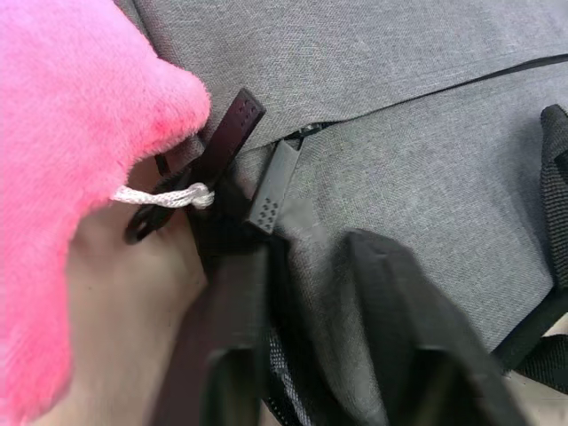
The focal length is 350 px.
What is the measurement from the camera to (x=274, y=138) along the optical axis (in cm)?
9.4

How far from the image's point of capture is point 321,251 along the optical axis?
9.3 centimetres

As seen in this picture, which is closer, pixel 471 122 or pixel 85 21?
pixel 85 21

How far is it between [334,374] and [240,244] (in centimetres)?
4.0

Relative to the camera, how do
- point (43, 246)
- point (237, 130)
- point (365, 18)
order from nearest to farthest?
1. point (43, 246)
2. point (237, 130)
3. point (365, 18)

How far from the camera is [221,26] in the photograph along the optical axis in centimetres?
10.1

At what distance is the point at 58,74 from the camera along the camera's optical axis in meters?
0.068

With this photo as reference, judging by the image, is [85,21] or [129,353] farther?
[129,353]

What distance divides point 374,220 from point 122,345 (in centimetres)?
8.3

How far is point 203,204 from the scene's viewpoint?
0.287 ft

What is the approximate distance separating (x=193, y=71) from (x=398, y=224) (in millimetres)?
73

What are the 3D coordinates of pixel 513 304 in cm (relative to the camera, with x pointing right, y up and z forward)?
(7.2, -2.9, 10.9)

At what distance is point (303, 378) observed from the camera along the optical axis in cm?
8.9

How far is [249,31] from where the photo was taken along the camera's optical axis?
102 mm

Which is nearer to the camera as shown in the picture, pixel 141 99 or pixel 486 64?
pixel 141 99

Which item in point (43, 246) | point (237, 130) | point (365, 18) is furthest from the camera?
point (365, 18)

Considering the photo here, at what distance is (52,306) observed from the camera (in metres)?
0.062

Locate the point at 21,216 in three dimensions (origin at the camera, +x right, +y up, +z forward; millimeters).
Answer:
(-45, -1, 60)

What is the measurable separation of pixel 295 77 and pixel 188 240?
0.199 feet

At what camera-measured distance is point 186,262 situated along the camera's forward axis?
0.380 feet

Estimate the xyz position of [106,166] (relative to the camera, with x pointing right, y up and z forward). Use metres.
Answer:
(-0.038, 0.010, 0.073)

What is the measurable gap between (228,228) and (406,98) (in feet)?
0.246

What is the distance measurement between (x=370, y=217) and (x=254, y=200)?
0.037 m
